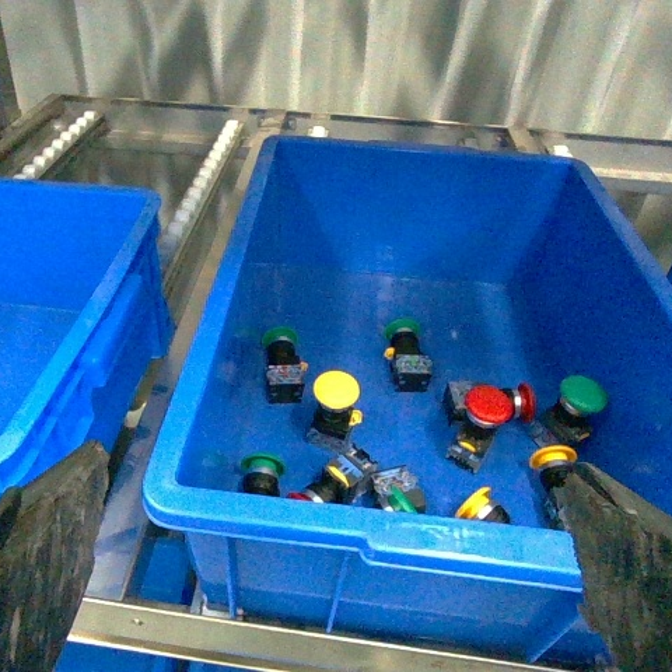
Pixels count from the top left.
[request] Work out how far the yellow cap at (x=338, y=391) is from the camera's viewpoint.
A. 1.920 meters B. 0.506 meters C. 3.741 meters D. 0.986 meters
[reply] B
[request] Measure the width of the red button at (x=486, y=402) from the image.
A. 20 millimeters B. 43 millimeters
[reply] B
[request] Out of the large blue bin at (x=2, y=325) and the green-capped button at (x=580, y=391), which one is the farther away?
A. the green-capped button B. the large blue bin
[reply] B
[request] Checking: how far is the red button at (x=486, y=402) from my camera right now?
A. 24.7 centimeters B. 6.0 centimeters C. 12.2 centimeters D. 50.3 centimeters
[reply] D
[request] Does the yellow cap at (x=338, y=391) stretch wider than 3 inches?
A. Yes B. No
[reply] B
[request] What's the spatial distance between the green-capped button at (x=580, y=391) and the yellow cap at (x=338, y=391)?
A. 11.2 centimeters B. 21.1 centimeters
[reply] B
